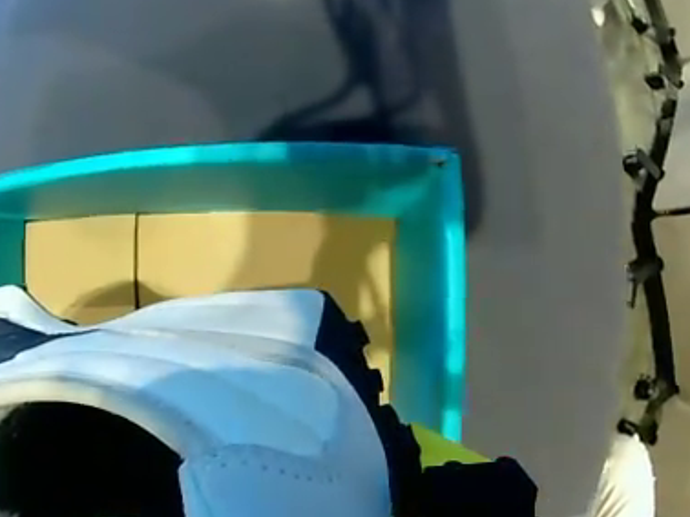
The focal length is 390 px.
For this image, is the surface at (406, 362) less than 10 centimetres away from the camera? No
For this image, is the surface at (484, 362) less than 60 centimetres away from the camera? Yes
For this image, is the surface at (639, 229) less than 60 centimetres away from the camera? No
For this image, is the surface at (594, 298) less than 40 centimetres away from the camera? Yes
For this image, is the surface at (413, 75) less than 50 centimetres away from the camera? Yes
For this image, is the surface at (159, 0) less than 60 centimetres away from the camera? Yes
